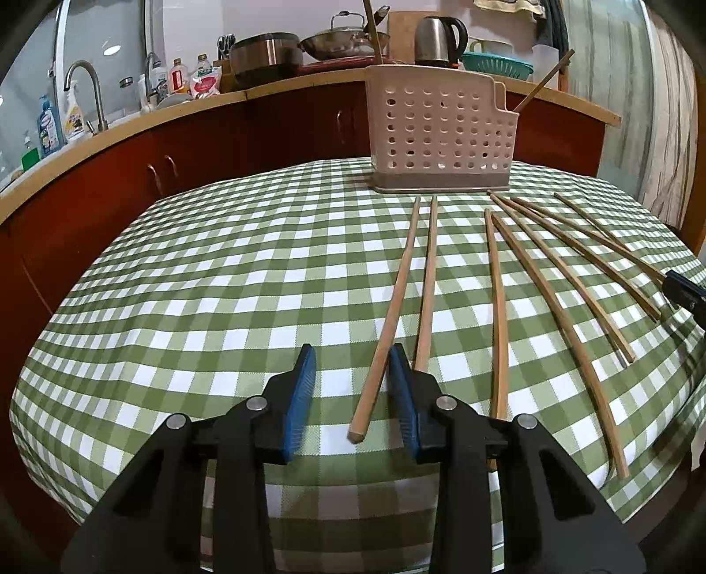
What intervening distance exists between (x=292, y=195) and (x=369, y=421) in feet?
0.895

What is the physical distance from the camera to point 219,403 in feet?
0.365

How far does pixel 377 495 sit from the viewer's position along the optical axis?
3.10 inches

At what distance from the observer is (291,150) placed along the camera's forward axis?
0.773 m

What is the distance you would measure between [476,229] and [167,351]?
0.257 metres

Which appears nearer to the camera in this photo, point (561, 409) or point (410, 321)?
point (561, 409)

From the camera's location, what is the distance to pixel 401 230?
225 millimetres

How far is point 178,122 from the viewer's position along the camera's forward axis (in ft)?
1.584

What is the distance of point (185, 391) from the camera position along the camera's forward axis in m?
0.115

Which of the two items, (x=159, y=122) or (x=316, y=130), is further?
(x=316, y=130)

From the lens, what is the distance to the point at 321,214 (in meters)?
0.259

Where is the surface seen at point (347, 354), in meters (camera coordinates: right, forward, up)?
(-0.003, 0.133, -0.035)

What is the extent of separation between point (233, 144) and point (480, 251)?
79.9 cm

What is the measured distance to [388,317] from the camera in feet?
0.484

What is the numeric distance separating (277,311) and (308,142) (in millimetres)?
741

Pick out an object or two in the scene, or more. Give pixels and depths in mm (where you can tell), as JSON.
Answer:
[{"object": "green checked tablecloth", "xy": [220, 287], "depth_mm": 180}, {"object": "pale perforated utensil holder", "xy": [441, 133], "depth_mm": 246}, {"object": "sink tap", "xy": [98, 95]}]

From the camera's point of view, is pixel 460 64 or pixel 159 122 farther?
pixel 460 64

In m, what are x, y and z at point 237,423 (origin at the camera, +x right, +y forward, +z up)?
(-0.032, 0.064, -0.039)
